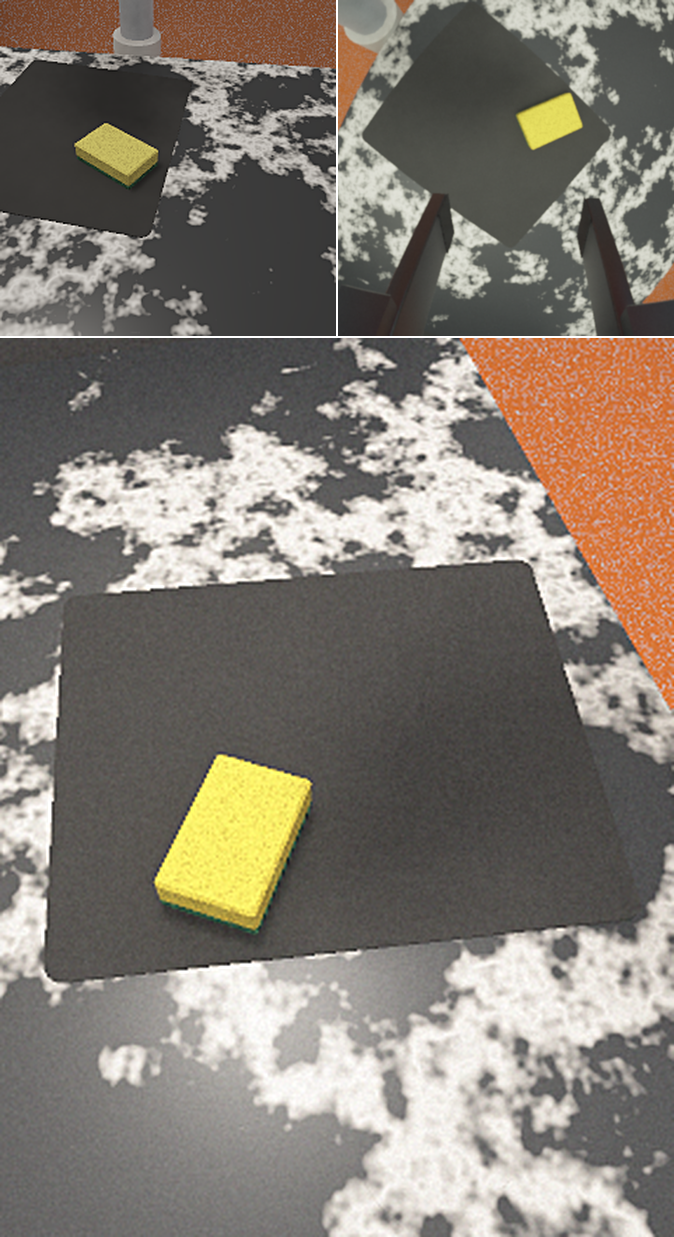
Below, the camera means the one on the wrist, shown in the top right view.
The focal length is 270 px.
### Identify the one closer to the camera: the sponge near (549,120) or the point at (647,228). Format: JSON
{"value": "sponge near (549,120)"}

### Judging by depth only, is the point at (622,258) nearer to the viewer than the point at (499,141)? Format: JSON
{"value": false}

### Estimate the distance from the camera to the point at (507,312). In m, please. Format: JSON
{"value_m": 0.520}

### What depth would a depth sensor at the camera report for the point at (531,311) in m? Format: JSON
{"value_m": 0.528}

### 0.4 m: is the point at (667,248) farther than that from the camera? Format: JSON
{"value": true}

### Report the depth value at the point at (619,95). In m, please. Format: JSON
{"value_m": 0.438}

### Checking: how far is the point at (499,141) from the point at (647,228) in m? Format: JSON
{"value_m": 0.369}

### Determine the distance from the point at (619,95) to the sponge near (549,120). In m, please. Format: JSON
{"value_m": 0.149}

